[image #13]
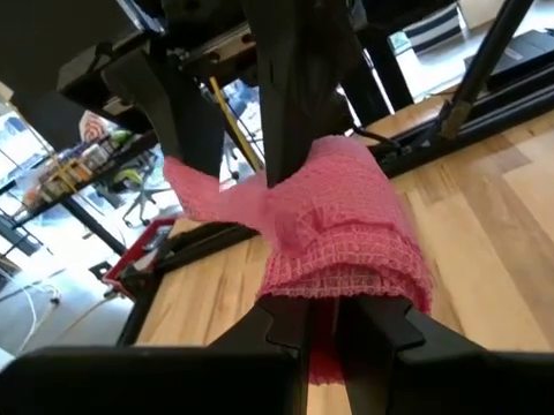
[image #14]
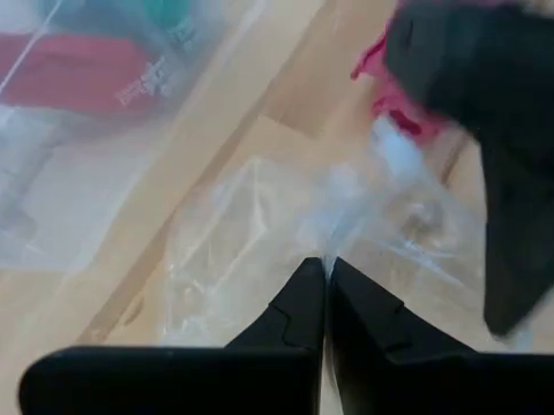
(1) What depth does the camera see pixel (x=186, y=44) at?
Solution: 26 centimeters
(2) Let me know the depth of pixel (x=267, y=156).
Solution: 24 centimeters
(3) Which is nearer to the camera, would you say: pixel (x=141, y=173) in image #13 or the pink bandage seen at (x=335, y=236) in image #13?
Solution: The pink bandage seen at (x=335, y=236) in image #13
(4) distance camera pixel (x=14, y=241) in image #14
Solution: 25 centimeters
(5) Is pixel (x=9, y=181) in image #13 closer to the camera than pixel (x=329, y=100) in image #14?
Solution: No
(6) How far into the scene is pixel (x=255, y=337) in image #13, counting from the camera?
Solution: 6 centimeters
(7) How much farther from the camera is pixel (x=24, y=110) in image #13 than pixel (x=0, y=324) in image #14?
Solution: 308 centimeters
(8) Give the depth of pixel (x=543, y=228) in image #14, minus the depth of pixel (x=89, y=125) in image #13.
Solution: -298 centimeters
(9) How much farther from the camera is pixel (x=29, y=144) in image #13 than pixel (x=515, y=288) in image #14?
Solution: 344 centimeters
